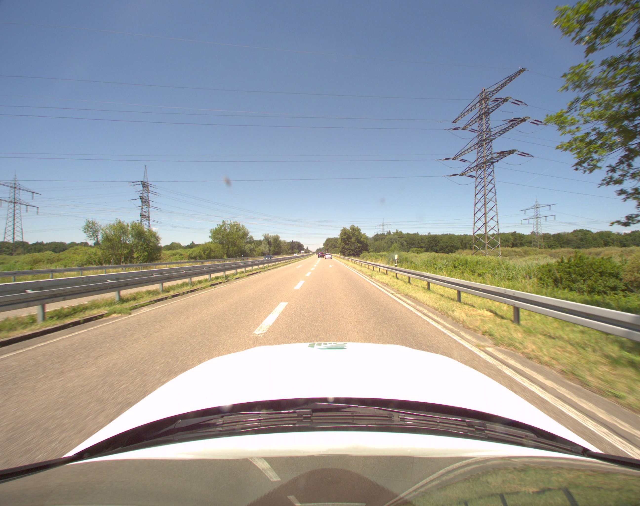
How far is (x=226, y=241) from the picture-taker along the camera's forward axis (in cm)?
7243

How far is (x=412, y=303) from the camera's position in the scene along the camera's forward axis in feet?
23.2

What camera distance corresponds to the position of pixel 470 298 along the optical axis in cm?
724

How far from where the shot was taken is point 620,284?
1465cm

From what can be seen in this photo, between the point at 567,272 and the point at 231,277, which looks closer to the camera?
the point at 231,277

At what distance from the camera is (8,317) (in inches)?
220

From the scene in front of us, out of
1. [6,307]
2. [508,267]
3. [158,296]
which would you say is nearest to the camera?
[6,307]

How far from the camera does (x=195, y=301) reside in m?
7.98

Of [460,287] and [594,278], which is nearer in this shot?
[460,287]

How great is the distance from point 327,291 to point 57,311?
7.76 meters

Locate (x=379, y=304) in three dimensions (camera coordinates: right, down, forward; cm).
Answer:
(160, 152, 695)

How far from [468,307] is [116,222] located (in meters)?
44.9

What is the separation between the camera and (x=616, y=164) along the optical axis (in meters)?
6.50

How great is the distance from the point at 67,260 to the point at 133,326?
44.6 metres

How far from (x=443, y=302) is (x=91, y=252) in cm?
4706

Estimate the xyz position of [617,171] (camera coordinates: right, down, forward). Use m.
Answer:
(6.70, -1.80, 5.47)

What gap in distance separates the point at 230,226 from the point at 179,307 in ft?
234

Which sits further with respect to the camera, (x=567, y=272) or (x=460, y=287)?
(x=567, y=272)

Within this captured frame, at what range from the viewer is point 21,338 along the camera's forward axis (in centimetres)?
444

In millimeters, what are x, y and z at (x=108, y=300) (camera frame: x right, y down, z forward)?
(-7070, 1584, 7830)

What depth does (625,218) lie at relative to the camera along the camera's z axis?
19.3 ft

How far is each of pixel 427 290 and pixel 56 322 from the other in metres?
9.94

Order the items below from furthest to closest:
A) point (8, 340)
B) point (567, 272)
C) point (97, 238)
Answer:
point (97, 238) > point (567, 272) > point (8, 340)
